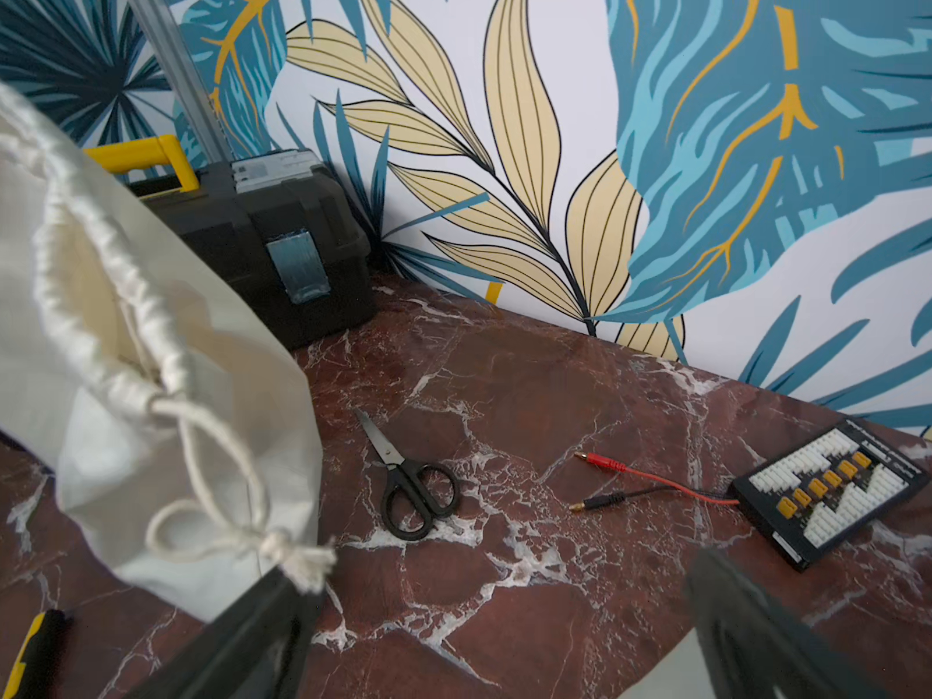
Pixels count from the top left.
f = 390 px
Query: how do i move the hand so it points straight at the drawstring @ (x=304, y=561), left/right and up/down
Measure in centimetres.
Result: 4.7 left, 0.5 up
